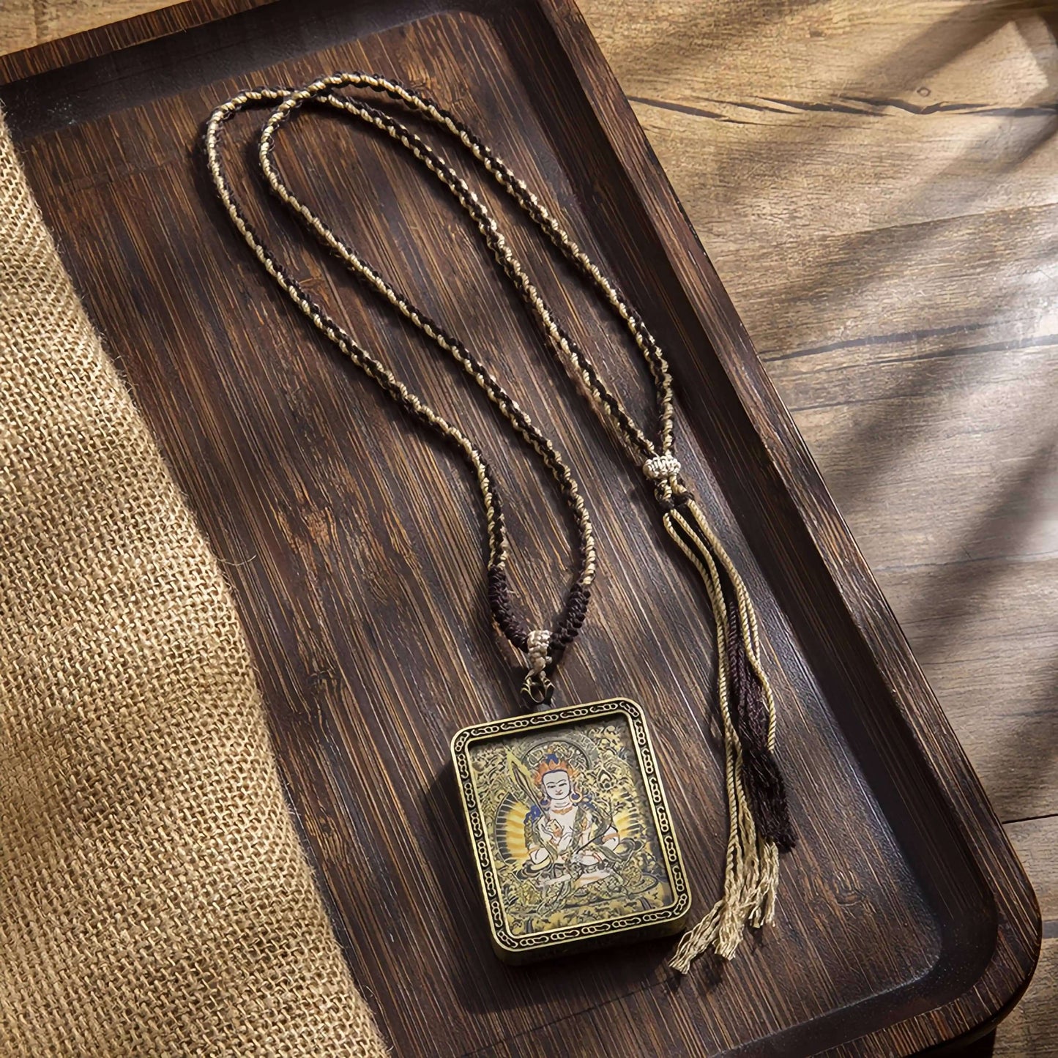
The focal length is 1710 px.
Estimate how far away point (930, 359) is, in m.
0.479
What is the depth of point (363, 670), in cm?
40.1
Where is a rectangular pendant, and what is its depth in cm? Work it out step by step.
Position in the image: (570, 829)
Endpoints: (532, 713), (604, 944)
Size in pixels = sqrt((604 - 532)^2 + (944 - 713)^2) = 242 px
Physical size: about 5.3 cm
Depth = focal length * physical size / size in pixels = 1710 * 5.3 / 242 = 37.5 cm
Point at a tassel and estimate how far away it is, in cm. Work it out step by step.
Position in the image: (739, 748)
Endpoints: (689, 494), (731, 955)
Size in pixels = sqrt((731 - 689)^2 + (955 - 494)^2) = 463 px
Physical size: about 10.6 cm
Depth = focal length * physical size / size in pixels = 1710 * 10.6 / 463 = 39.1 cm
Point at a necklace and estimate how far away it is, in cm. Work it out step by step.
Position in the image: (599, 753)
Endpoints: (364, 73), (687, 968)
Size in pixels = sqrt((687 - 364)^2 + (968 - 73)^2) = 952 px
Physical size: about 21.5 cm
Depth = focal length * physical size / size in pixels = 1710 * 21.5 / 952 = 38.6 cm
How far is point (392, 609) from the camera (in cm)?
40.7
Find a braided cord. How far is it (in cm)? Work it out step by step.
Position in the image: (649, 454)
Endpoints: (320, 80), (770, 917)
Size in pixels = sqrt((770 - 320)^2 + (917 - 80)^2) = 950 px
Physical size: about 23.3 cm
Depth = focal length * physical size / size in pixels = 1710 * 23.3 / 950 = 41.9 cm
